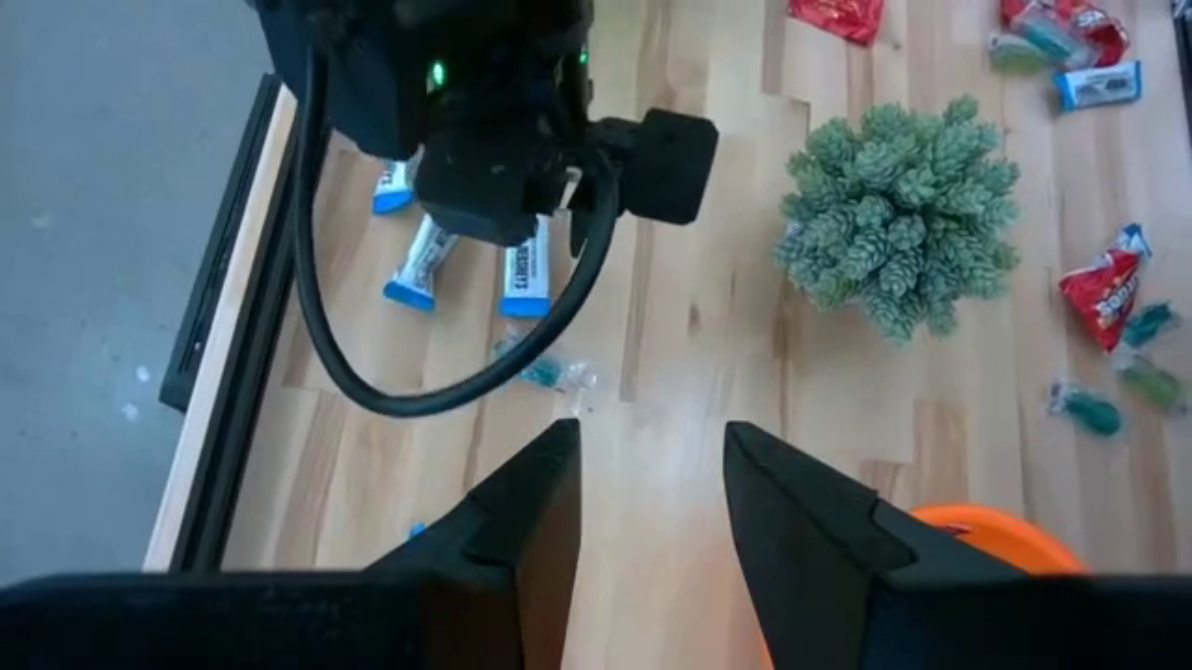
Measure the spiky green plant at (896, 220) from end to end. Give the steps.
Actual span: about 13.9 cm
Endpoints: (896, 107), (896, 341)
Span in pixels = 341 - 107 = 234 px
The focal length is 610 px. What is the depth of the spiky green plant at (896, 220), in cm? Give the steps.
Depth = focal length * actual span / span in pixels = 610 * 13.9 / 234 = 36.2 cm
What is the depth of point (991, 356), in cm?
46.1
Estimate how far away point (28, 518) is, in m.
1.06
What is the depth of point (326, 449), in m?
0.38
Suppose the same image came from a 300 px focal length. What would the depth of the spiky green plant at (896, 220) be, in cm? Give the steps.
Depth = focal length * actual span / span in pixels = 300 * 13.9 / 234 = 17.8 cm
